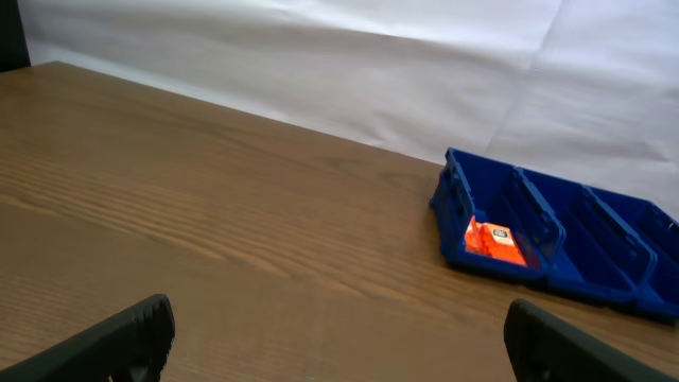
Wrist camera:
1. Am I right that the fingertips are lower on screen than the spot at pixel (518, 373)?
no
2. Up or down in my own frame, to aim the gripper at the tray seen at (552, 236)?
down
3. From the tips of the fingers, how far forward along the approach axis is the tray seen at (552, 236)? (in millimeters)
240 millimeters
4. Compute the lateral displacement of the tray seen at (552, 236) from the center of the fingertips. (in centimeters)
right by 21.3 centimeters
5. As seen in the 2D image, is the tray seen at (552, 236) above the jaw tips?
yes
